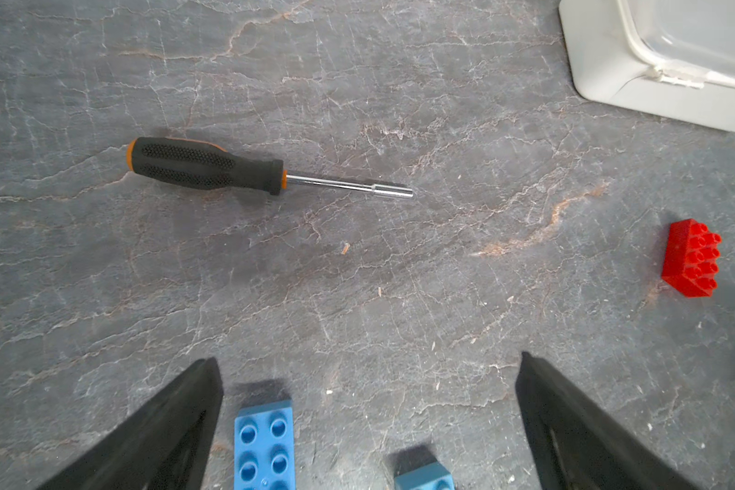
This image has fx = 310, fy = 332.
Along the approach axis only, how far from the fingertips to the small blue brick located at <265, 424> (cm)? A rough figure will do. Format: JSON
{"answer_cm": 4}
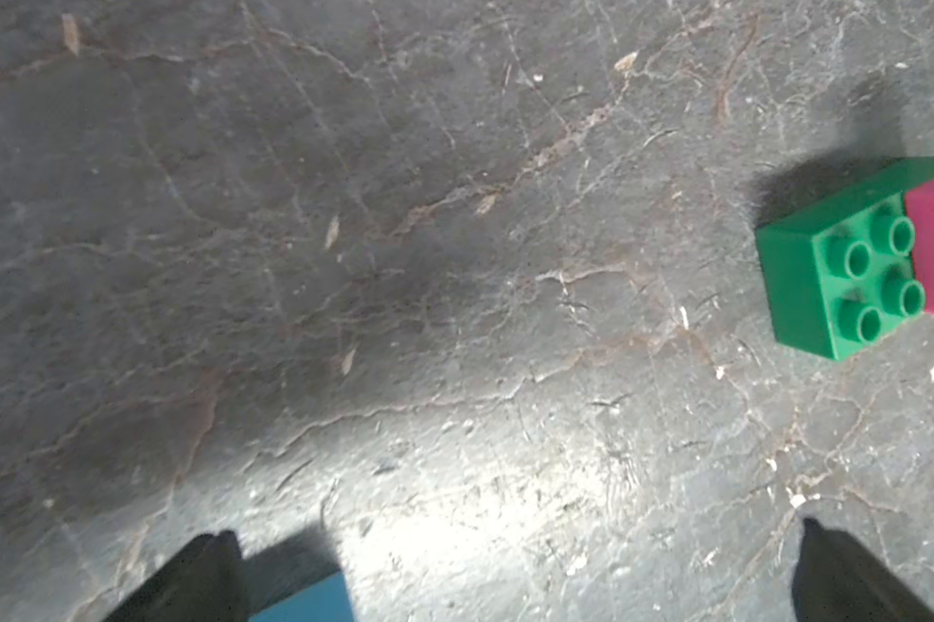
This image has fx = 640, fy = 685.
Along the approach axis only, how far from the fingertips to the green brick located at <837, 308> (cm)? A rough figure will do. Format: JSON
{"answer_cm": 7}
